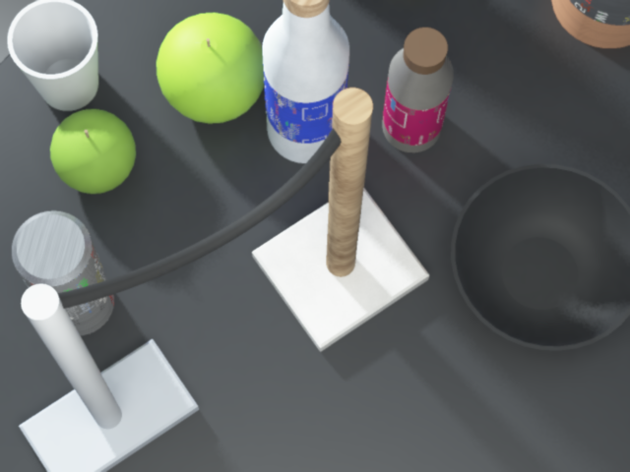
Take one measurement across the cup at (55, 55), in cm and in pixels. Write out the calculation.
Physical span ≈ 6.2 cm
Edge pixels: (11, 55), (96, 55)
Span in the image = 96 - 11 = 85 px
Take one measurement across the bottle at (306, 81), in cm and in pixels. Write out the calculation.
Physical span ≈ 5.7 cm
Edge pixels: (265, 81), (346, 81)
Span in the image = 346 - 265 = 81 px
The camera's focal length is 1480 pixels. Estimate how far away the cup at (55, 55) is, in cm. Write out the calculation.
Depth = focal length · physical span / span in the image = 1480 · 6.2 / 85 = 108.0 cm
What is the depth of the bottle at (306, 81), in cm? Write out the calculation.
Depth = focal length · physical span / span in the image = 1480 · 5.7 / 81 = 104.1 cm
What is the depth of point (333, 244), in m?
1.03
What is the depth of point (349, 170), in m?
0.89
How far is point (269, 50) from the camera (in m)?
1.01
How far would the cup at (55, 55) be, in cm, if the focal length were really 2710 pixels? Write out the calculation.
Depth = focal length · physical span / span in the image = 2710 · 6.2 / 85 = 197.7 cm
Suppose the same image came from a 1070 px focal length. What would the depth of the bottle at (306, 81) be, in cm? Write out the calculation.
Depth = focal length · physical span / span in the image = 1070 · 5.7 / 81 = 75.3 cm
